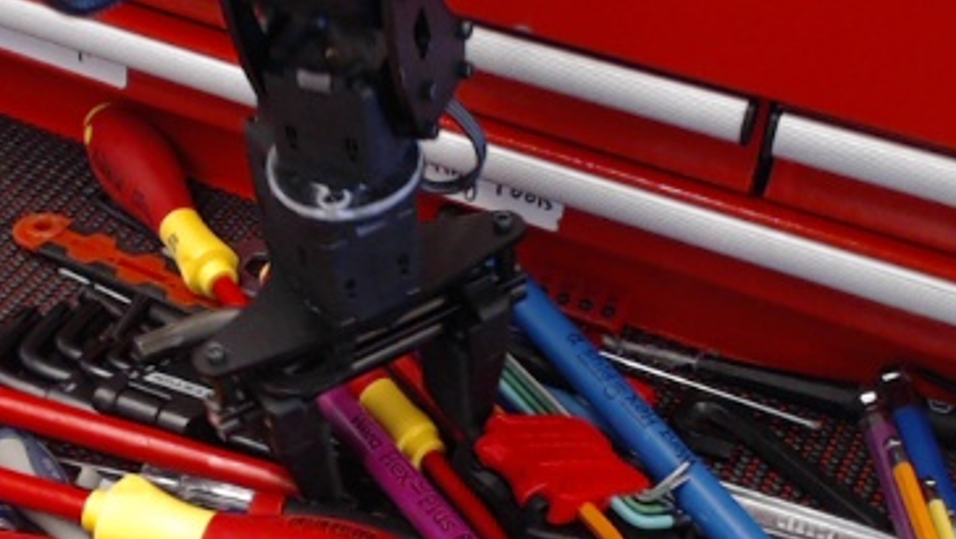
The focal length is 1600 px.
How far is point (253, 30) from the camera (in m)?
0.38
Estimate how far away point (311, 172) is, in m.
0.39
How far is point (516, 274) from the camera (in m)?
0.46
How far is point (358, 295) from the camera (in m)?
0.42
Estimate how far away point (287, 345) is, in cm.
42.4
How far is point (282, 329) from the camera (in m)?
0.43
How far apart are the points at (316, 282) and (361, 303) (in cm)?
1.3
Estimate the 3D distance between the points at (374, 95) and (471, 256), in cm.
8.1
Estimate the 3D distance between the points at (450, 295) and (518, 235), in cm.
2.7
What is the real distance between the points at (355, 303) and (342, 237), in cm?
2.4
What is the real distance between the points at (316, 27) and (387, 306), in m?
0.08
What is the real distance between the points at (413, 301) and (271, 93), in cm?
7.7
